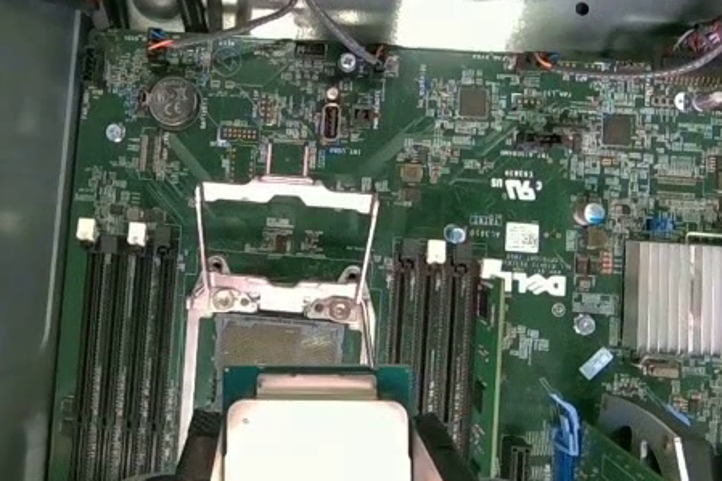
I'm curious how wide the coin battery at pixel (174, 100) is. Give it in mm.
22 millimeters
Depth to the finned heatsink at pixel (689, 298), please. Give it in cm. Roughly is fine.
24 centimeters
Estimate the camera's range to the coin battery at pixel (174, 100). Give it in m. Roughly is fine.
0.26 meters
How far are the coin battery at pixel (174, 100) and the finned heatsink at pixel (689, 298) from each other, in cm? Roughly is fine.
21 centimeters
